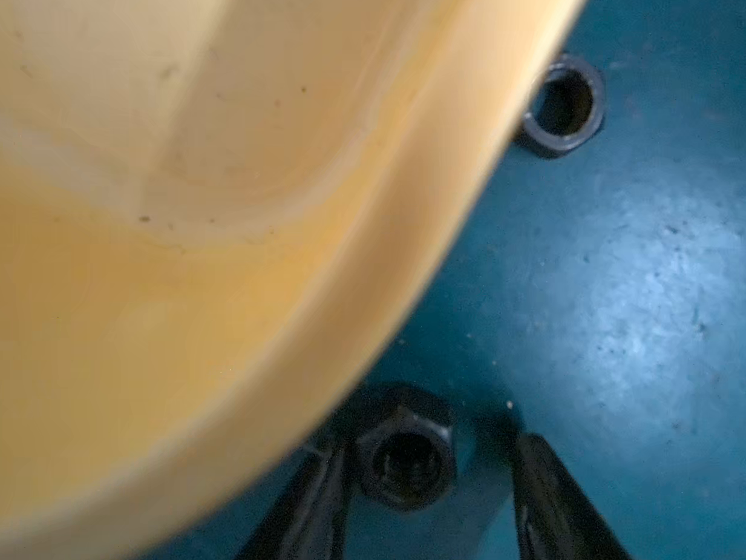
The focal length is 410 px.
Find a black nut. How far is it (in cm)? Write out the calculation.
Location: (404, 444)
Endpoints: (355, 450), (453, 445)
Size in the image = √((453 - 355)² + (450 - 445)²) = 98 px
Real size ≈ 2.0 cm
Distance = focal length · real size / size in the image = 410 · 2.0 / 98 = 8.4 cm
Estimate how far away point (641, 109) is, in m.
0.09
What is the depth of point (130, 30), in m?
0.08
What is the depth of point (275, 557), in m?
0.06
